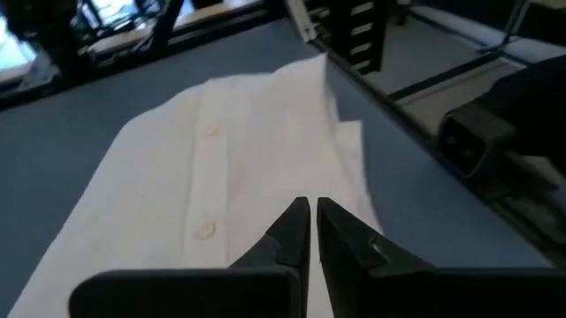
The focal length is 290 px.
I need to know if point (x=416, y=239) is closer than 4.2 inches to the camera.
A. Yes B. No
B.
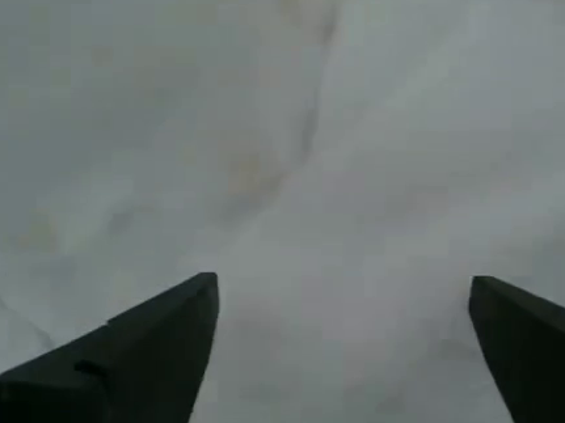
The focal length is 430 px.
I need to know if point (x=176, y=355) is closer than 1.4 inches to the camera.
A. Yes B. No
B.
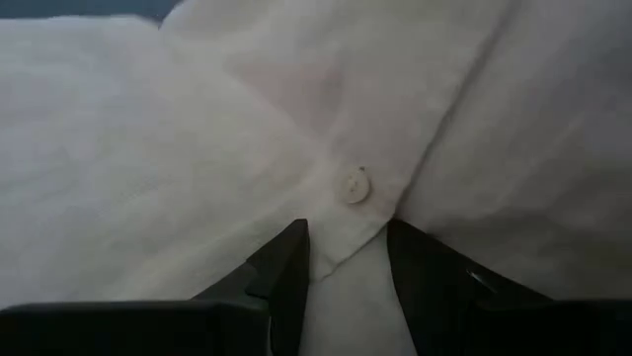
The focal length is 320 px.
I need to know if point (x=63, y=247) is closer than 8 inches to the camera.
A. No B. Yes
B.
